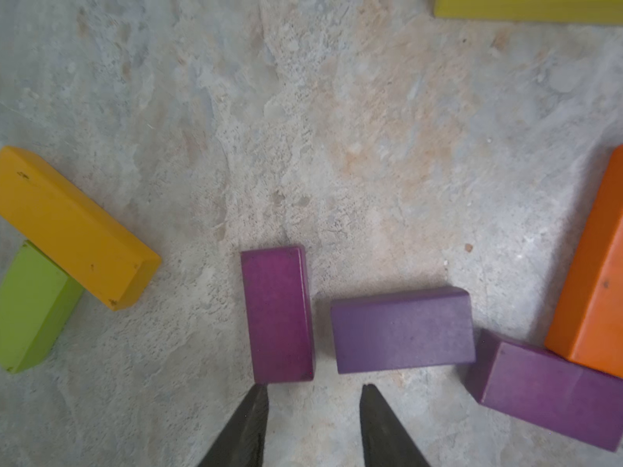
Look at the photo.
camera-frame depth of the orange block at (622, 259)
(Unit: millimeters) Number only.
101

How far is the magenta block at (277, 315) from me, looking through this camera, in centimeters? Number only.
11.5

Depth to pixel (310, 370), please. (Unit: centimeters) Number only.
11.4

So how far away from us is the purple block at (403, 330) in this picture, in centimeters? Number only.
11.0

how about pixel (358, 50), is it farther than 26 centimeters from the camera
No

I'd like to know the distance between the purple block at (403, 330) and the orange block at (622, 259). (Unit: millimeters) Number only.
89

